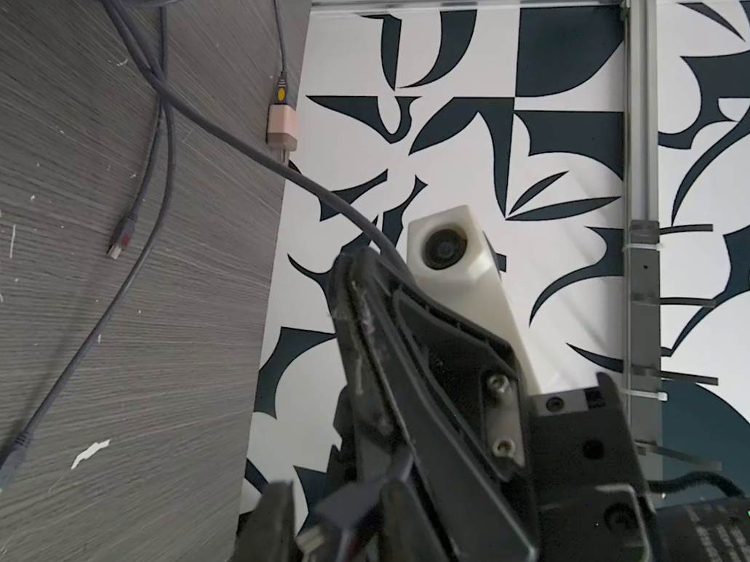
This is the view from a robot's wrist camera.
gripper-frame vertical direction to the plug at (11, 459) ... down
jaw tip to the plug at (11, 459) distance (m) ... 0.258
